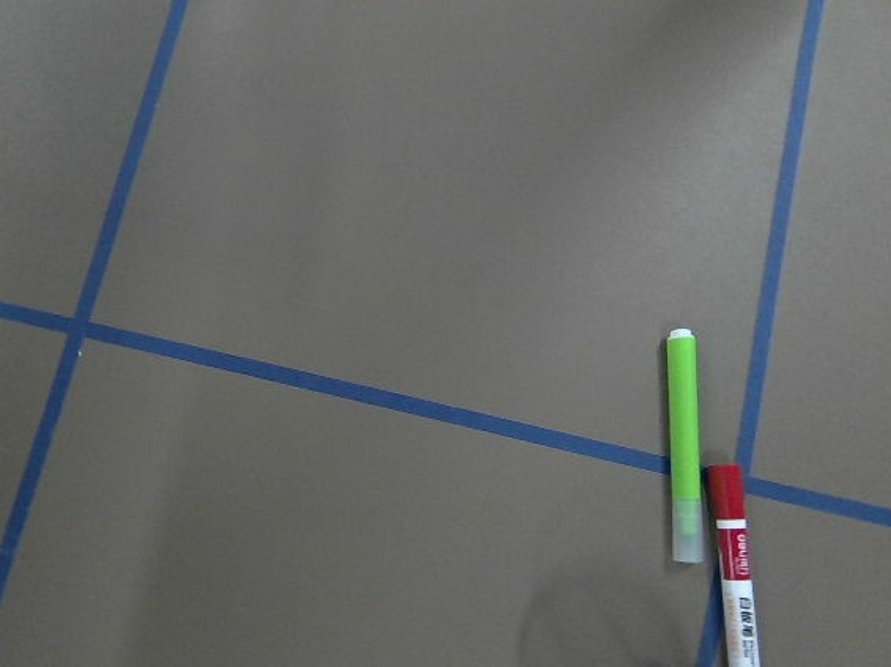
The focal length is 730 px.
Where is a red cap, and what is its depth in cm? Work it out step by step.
Position in the image: (724, 475)
Endpoints: (724, 464), (727, 517)
Size in pixels = sqrt((727 - 724)^2 + (517 - 464)^2) = 53 px
Real size ≈ 2.9 cm
Depth = focal length * real size / size in pixels = 730 * 2.9 / 53 = 39.9 cm
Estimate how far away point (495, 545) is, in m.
0.42
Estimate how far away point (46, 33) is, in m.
0.47
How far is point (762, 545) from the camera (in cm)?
41.4
